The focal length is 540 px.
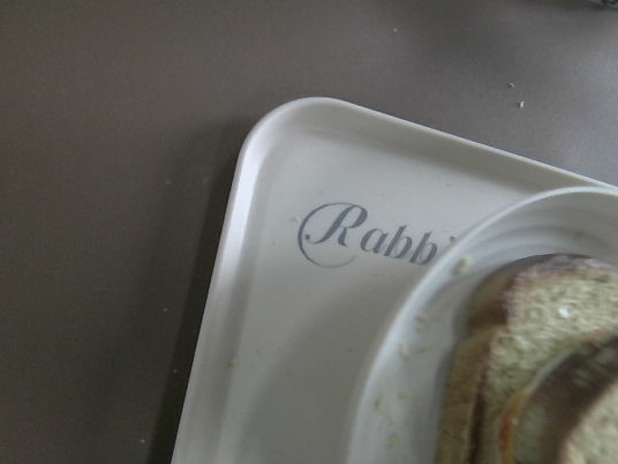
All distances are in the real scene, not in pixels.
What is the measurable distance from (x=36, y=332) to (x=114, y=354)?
0.026m

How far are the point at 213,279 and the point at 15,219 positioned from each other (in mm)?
69

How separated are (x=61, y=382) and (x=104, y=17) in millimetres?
133

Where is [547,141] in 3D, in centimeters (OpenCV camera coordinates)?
(11.1, -4.2, 25.0)

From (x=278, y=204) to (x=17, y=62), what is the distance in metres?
0.105

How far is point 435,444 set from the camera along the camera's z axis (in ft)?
0.544

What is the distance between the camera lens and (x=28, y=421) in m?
0.170

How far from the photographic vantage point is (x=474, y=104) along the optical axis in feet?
0.796

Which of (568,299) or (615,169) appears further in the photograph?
(615,169)

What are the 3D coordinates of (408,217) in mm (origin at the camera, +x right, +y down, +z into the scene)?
(41, -6, 221)

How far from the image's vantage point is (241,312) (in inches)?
7.66

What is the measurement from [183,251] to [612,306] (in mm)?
145

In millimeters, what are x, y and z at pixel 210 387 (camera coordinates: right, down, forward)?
(-34, 54, 185)

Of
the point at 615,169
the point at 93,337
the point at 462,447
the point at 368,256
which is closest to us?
the point at 462,447

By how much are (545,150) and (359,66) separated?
0.096 meters

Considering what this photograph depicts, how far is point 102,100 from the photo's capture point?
197 mm

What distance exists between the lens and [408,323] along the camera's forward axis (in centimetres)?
17.2

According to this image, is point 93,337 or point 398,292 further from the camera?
point 398,292

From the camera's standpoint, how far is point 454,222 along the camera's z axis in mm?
226

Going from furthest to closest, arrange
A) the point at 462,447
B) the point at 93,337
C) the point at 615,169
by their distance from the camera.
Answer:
the point at 615,169 > the point at 93,337 > the point at 462,447

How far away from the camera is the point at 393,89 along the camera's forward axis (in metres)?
0.232

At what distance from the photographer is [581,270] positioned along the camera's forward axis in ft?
0.568
